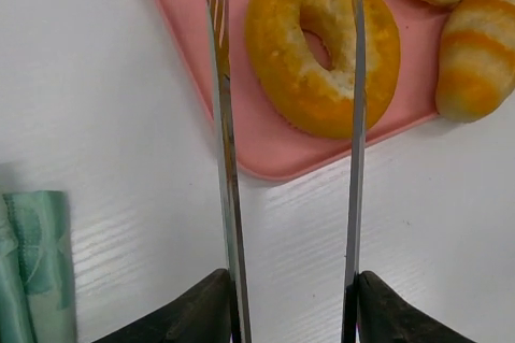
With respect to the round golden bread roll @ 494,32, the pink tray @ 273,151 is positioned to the left in the frame.
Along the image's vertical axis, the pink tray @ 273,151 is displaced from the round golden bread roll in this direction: down.
